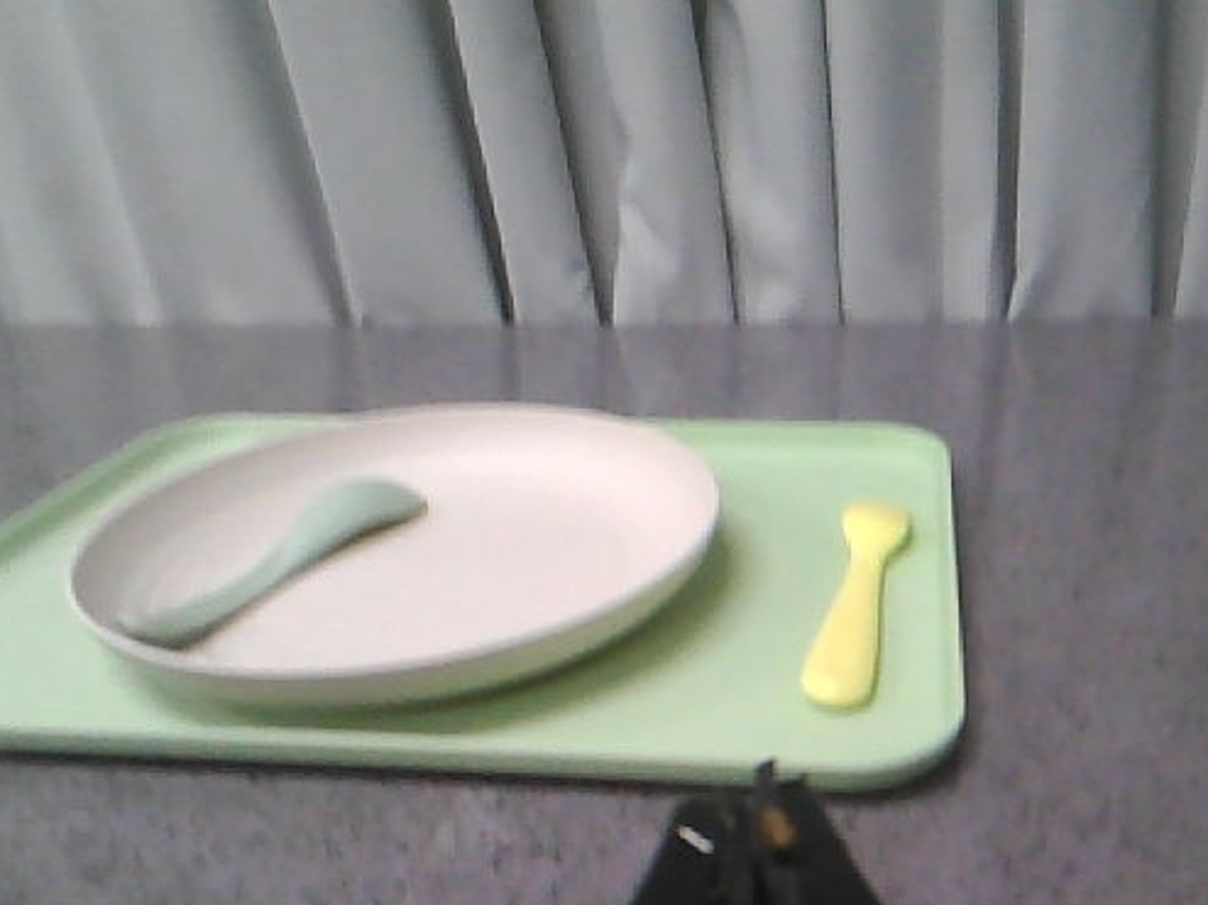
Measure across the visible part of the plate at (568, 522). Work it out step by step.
Actual span ≈ 21.6 cm
Edge pixels: (71, 594), (715, 519)
Span in pixels = √((715 - 71)² + (594 - 519)²) = 648 px
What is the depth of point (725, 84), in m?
0.733
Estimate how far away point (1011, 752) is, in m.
0.349
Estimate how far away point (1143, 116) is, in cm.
70.3
